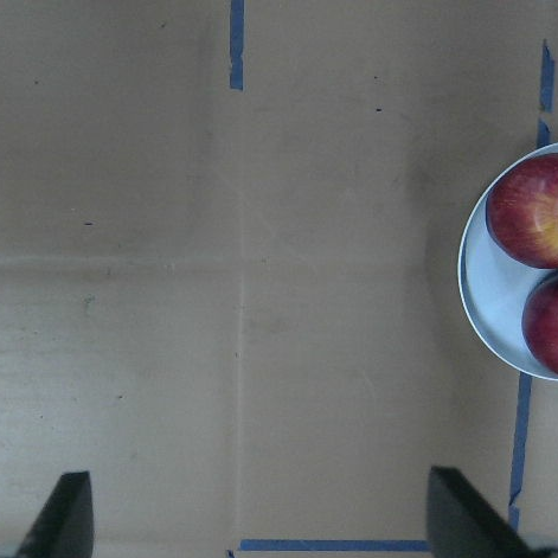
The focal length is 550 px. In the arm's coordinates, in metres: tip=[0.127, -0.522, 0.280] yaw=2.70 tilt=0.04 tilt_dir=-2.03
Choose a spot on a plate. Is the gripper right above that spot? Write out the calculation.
Plate: pixel (495, 284)
Where the gripper would land: (233, 337)
Gap right in the image ≈ 0.202 m
Gap up in the image ≈ 0.039 m
Image right, in the arm's axes = (cos(yaw), sin(yaw)) = (cos(2.70), sin(2.70)) = (-0.904, 0.427)
Image up, in the arm's axes = (-sin(yaw), cos(yaw)) = (-0.427, -0.904)
Move = gap right × image right + gap up × image up = 0.202 × (-0.904, 0.427) + 0.039 × (-0.427, -0.904) = (-0.199, 0.051) m
Goal = tip + move = (0.127, -0.522) + (-0.199, 0.051) = (-0.072, -0.471) m
Length of the move = √((-0.199)² + 0.051²) = 0.205 m
Lined up (within 0.02 m)? 0.205 ≥ 0.02, so no
